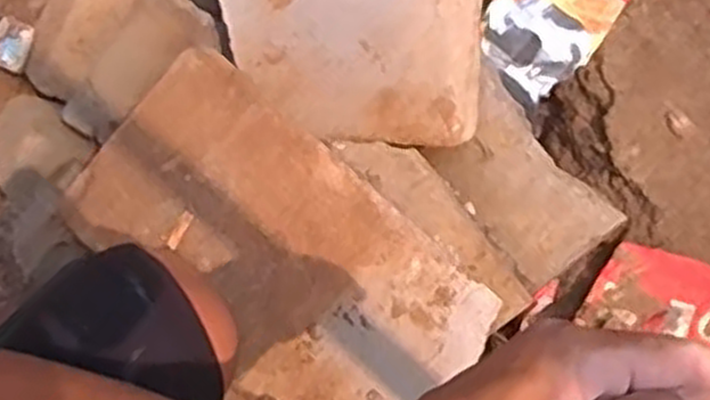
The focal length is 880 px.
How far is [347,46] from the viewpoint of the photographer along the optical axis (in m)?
0.77

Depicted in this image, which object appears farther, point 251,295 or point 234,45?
point 234,45

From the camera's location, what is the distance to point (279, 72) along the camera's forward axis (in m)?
0.79

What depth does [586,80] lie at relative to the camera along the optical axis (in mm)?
875

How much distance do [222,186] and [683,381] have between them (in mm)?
499

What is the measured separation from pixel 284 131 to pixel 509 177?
21.6 cm

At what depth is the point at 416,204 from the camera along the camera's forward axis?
0.77m

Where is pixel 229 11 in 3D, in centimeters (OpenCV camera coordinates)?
(-11.4, -17.0, 79.8)

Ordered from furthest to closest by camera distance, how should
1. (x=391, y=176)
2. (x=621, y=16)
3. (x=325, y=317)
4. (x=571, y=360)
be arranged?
(x=621, y=16) > (x=391, y=176) > (x=325, y=317) > (x=571, y=360)

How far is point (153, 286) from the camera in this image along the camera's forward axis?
429 millimetres

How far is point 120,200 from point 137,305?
33.8cm

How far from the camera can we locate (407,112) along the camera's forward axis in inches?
30.17

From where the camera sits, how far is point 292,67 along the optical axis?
789mm

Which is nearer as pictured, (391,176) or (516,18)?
(391,176)

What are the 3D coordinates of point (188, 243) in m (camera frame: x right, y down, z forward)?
(-0.139, 0.036, 0.731)

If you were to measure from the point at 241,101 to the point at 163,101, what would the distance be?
0.218 feet

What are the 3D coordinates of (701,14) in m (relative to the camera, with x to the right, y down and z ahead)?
(0.347, -0.186, 0.880)

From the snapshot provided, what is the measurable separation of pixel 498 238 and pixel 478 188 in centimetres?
5.1

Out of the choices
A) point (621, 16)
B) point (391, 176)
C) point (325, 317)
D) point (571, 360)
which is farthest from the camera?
point (621, 16)

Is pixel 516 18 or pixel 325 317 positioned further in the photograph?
pixel 516 18

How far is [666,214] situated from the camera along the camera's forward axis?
0.83m

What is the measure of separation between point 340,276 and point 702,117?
0.41m

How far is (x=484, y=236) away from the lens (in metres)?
0.82
